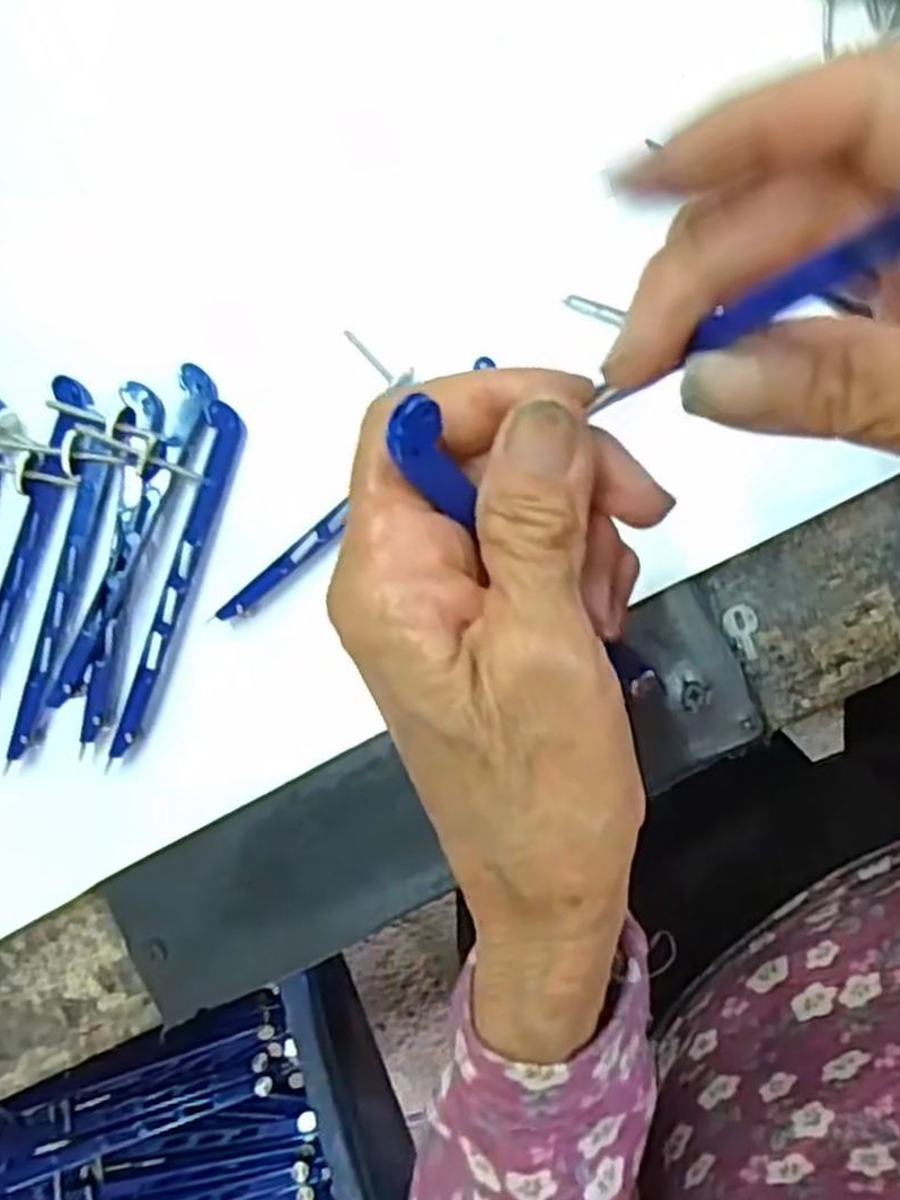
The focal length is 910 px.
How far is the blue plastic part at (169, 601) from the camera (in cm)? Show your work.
Endpoints: (232, 408), (129, 755)
Real span ≈ 12.0 cm
Span in the image = √((232 - 129)² + (755 - 408)²) = 362 px
Depth = focal length · real span / span in the image = 910 · 12.0 / 362 = 30.2 cm
